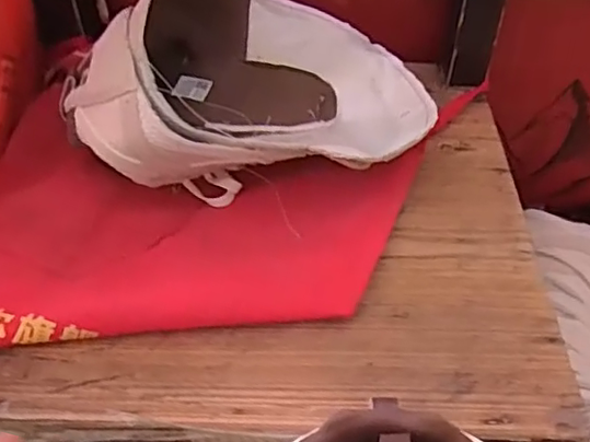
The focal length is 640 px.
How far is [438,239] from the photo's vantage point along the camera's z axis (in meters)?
0.465

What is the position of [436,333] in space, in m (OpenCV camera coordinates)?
(0.093, 0.074, 0.407)

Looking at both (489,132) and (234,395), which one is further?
(489,132)

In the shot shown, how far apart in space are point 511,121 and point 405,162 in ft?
0.746

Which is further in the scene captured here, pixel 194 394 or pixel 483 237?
pixel 483 237

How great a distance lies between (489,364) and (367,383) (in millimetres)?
80

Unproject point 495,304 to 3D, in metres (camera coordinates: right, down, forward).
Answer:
(0.136, 0.057, 0.421)

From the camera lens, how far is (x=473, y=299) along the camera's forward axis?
1.392 ft

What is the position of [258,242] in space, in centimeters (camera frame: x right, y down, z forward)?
(-2.5, 1.6, 45.7)

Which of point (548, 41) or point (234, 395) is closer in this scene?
point (234, 395)

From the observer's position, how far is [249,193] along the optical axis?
484mm

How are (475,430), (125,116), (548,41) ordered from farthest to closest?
(548,41), (125,116), (475,430)

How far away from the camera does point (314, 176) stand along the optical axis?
0.492 m

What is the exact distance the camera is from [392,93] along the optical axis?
51.0cm

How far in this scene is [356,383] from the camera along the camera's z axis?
386mm

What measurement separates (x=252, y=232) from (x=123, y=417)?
15.7 centimetres

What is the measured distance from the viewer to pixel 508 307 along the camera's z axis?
419mm

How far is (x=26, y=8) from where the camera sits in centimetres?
52.7

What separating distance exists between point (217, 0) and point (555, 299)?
1.378ft

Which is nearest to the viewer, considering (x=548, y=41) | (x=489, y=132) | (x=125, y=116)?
(x=125, y=116)

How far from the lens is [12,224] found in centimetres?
45.6

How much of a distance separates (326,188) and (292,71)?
0.342 feet

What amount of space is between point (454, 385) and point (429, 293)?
0.228 feet
